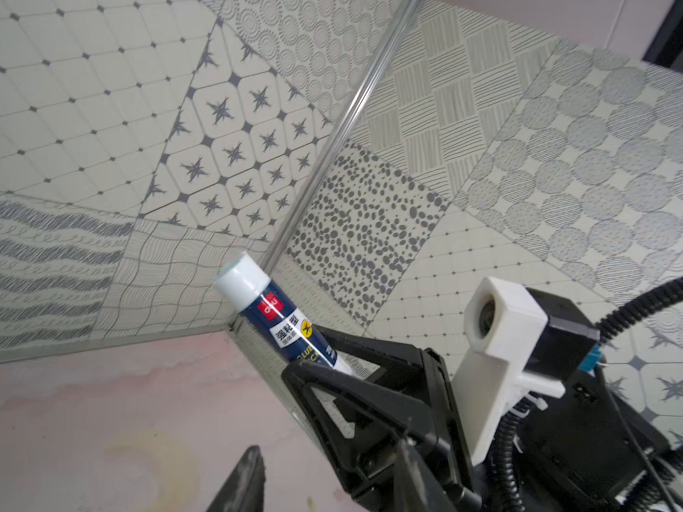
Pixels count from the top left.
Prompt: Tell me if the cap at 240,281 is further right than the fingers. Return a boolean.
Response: False

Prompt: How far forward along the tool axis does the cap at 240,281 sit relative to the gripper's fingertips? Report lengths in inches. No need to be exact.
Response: 3 inches

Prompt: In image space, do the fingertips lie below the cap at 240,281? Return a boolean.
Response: True

